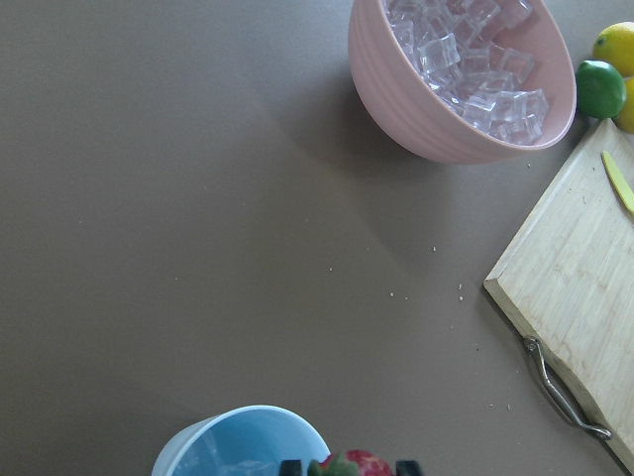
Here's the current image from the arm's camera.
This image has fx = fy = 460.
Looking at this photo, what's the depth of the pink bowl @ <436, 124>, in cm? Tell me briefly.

The pink bowl @ <436, 124> sits about 30.5 cm away.

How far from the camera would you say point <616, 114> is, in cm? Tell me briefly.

Roughly 53.9 cm from the viewpoint.

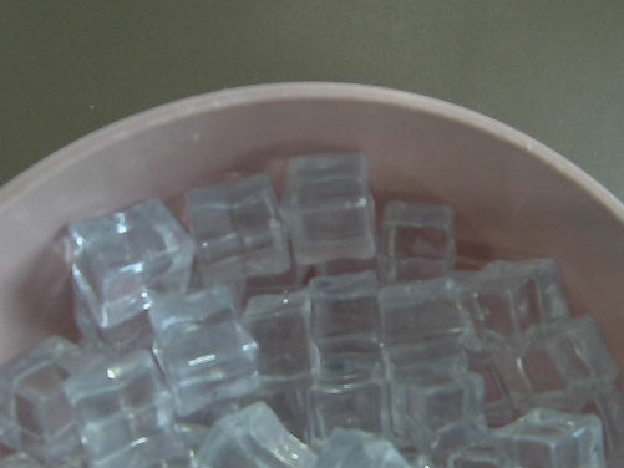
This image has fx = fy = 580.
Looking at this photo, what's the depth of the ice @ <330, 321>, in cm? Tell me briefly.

The ice @ <330, 321> sits about 16.1 cm away.

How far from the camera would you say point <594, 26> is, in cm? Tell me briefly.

Roughly 24.5 cm from the viewpoint.

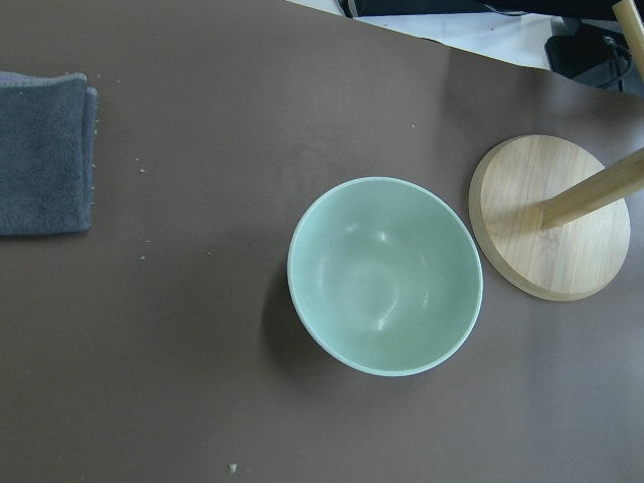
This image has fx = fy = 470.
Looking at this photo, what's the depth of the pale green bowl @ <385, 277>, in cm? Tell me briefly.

The pale green bowl @ <385, 277> sits about 35.6 cm away.

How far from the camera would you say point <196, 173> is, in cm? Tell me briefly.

Roughly 36.5 cm from the viewpoint.

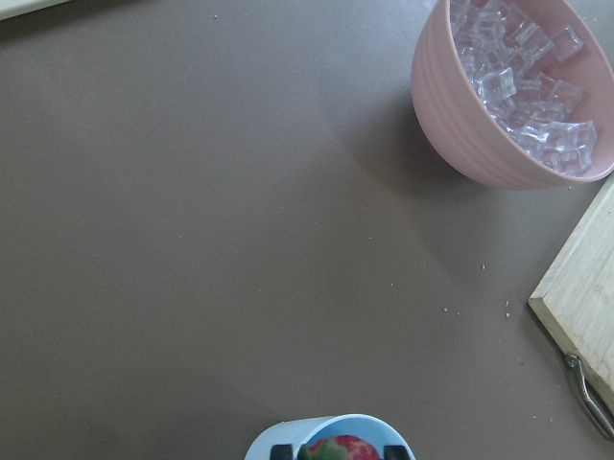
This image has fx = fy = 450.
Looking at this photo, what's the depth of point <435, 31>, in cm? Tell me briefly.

Point <435, 31> sits about 32.3 cm away.

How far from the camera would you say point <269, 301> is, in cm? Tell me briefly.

Roughly 29.8 cm from the viewpoint.

